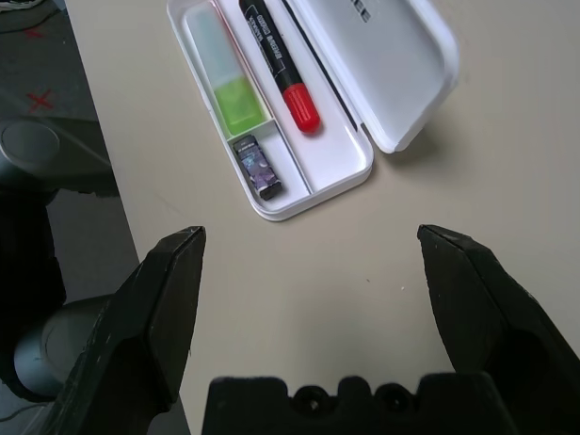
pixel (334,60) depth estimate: 0.25m.
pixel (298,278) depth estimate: 0.23m.
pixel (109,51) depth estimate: 0.29m.
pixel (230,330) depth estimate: 0.23m.
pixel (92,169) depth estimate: 0.45m.
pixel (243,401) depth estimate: 0.06m.
